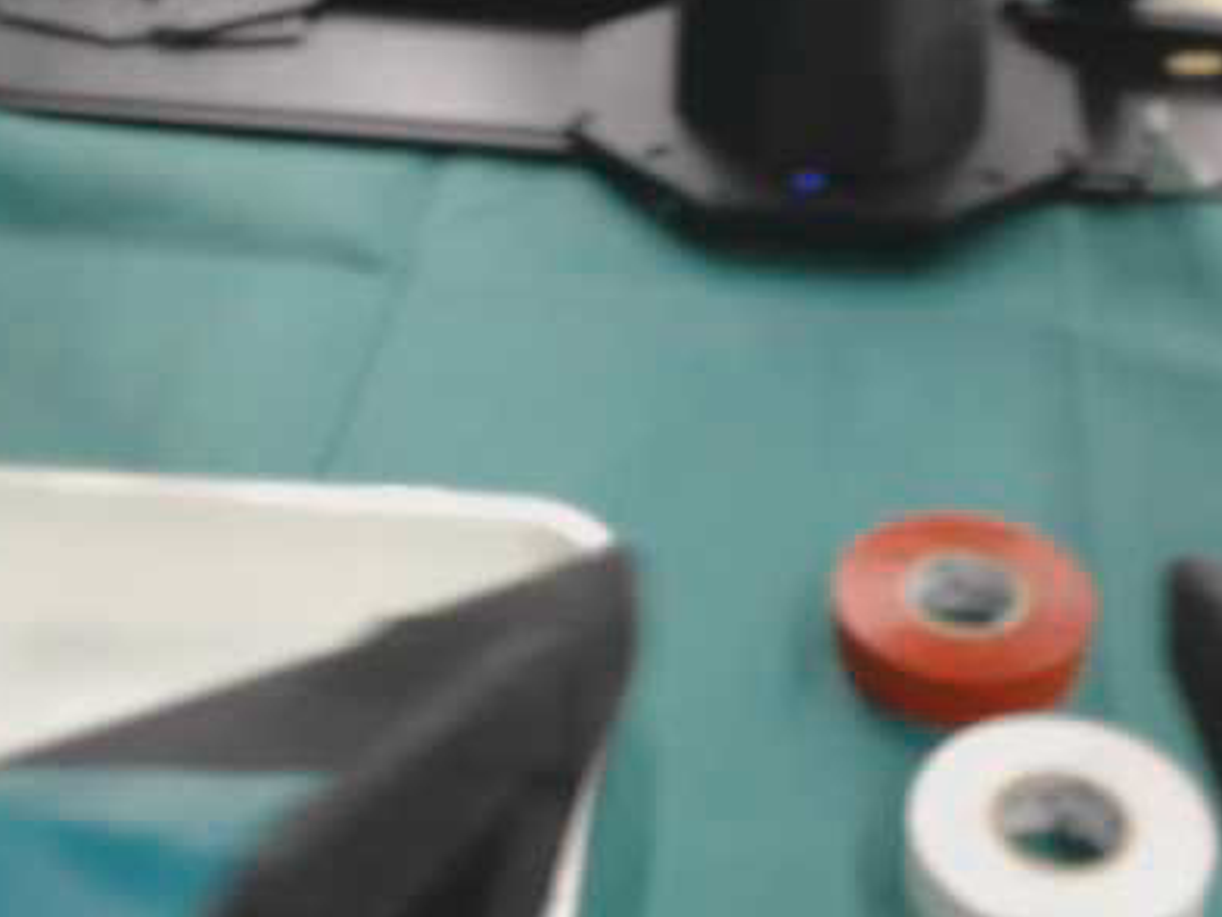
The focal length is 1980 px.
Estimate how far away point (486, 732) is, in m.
0.135
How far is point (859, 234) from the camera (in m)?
0.735
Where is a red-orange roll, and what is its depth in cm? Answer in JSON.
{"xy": [962, 613], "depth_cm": 55.9}
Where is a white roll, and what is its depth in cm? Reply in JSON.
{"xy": [1061, 847], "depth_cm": 50.5}
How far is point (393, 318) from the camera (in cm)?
67.8
